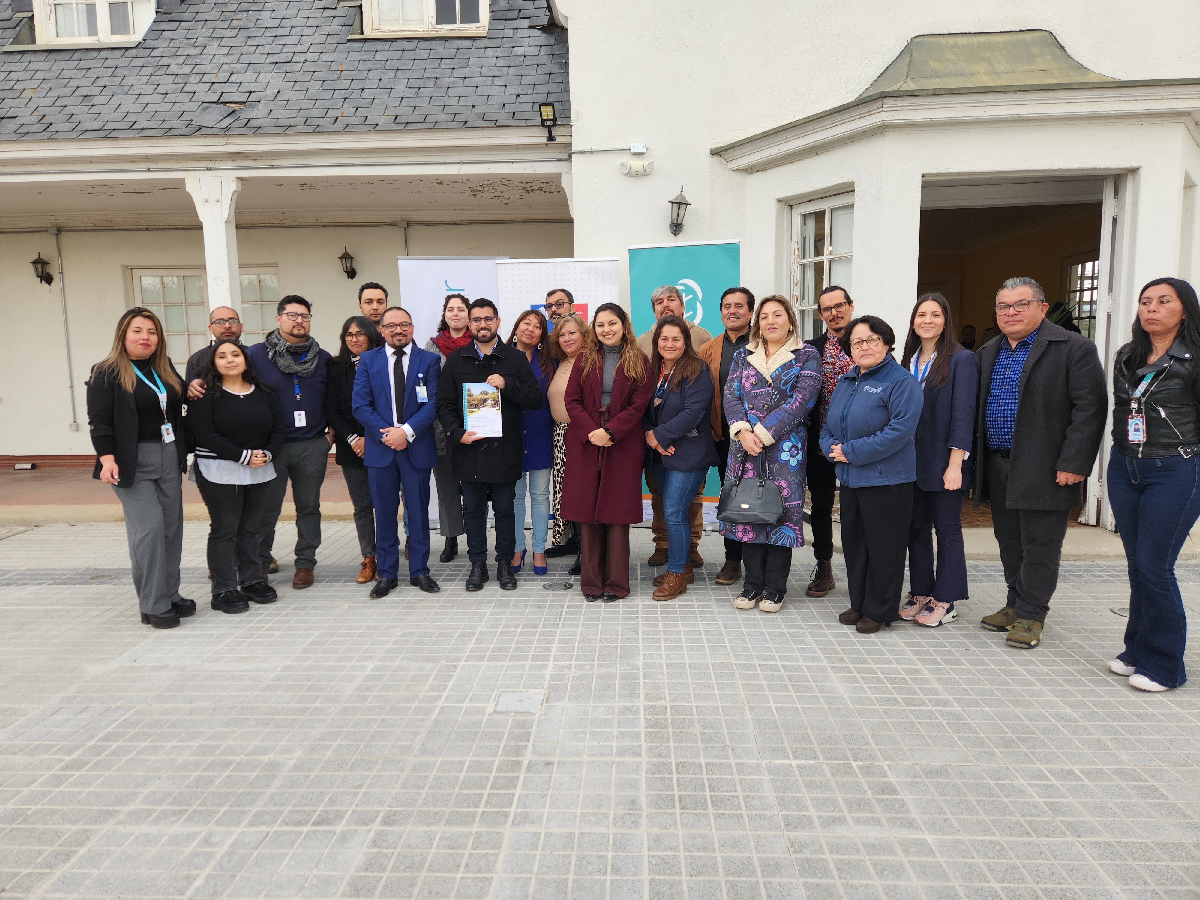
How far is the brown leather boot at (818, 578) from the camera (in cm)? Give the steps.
Edge pixels: (829, 560), (817, 597)
True size parallel to the image plane ~ 21.8 cm
Apparent size = sqrt((829 - 817)**2 + (597 - 560)**2) = 39 px
Focal length ~ 800 px
Distance from the camera = focal length * true size / apparent size = 800 * 21.8 / 39 = 447.2 cm
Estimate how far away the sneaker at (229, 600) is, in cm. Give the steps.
Edge pixels: (210, 603), (248, 599)
True size parallel to the image plane ~ 20.8 cm
Apparent size = sqrt((248 - 210)**2 + (603 - 599)**2) = 38 px
Distance from the camera = focal length * true size / apparent size = 800 * 20.8 / 38 = 437.9 cm
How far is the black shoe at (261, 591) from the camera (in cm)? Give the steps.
Edge pixels: (241, 592), (276, 592)
True size parallel to the image plane ~ 20.1 cm
Apparent size = 276 - 241 = 35 px
Distance from the camera = focal length * true size / apparent size = 800 * 20.1 / 35 = 459.4 cm
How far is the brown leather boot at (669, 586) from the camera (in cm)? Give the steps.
Edge pixels: (653, 591), (686, 591)
True size parallel to the image plane ~ 18.1 cm
Apparent size = 686 - 653 = 33 px
Distance from the camera = focal length * true size / apparent size = 800 * 18.1 / 33 = 438.8 cm
